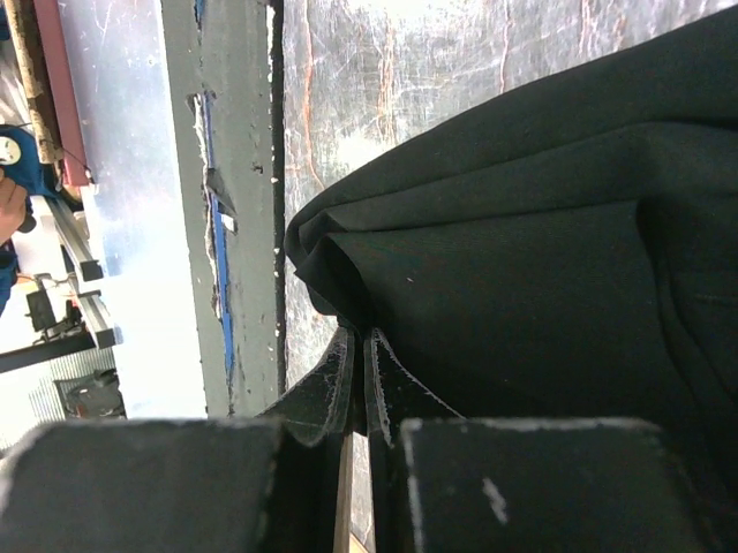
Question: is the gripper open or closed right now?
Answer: it looks closed, with its tips pinched together on the fabric.

Question: What depth would a depth sensor at the camera report for the surface at column 665, row 513?
Answer: ~1.2in

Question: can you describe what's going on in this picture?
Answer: a gripper is pinching the corner of a piece of dark folded cloth over a scratched, shiny metal surface. a worn painted strip with peeling patches runs along the left of that surface. further left there's a cluttered background, with part of someone's hand at the edge.

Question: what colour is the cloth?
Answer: it's black.

